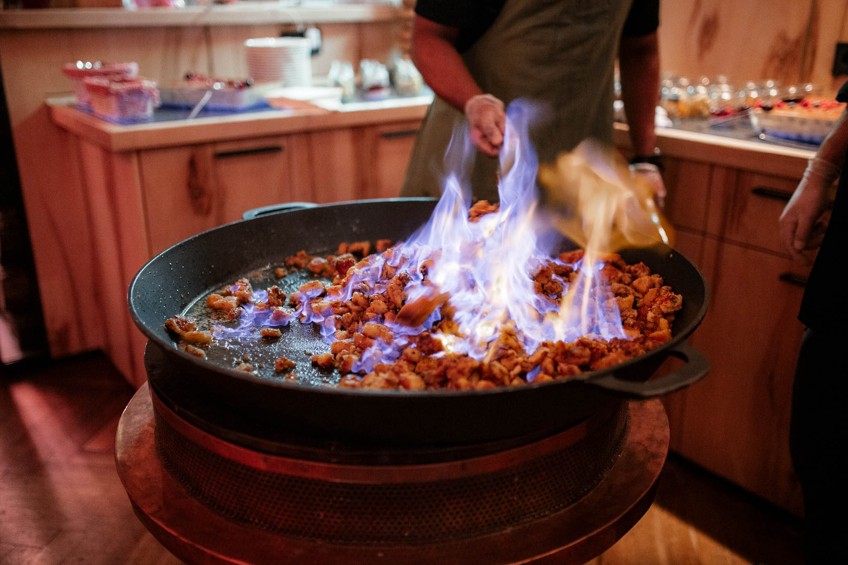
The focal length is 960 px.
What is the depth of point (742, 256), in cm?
233.2
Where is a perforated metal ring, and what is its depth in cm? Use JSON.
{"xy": [393, 500], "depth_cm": 121.4}
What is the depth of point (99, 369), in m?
3.171
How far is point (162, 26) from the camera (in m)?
3.161
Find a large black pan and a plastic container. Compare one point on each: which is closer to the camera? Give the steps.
Large black pan: at (387, 406), depth ≈ 115.3 cm
Plastic container: at (218, 93), depth ≈ 279.1 cm
Compare the depths: 115.3 < 279.1
Answer: large black pan
